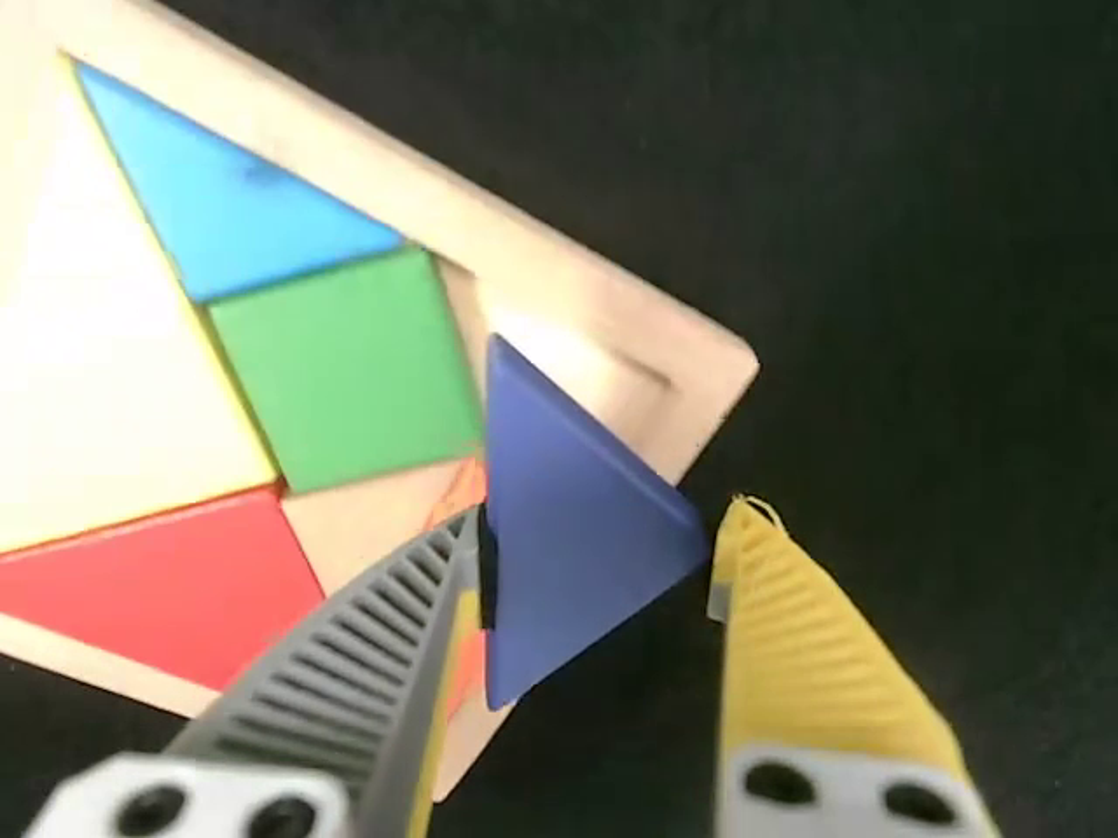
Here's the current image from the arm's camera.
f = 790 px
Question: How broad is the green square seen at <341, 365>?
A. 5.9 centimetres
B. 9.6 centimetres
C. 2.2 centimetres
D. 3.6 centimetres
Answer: D.

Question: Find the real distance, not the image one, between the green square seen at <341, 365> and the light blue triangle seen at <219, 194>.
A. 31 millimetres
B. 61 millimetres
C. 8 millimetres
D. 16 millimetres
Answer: A.

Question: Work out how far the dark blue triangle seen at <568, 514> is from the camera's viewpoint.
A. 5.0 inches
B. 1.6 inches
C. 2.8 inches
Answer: A.

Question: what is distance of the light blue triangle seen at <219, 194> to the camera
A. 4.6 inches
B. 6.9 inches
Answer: A.

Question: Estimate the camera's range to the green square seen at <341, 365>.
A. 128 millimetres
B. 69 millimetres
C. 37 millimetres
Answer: A.

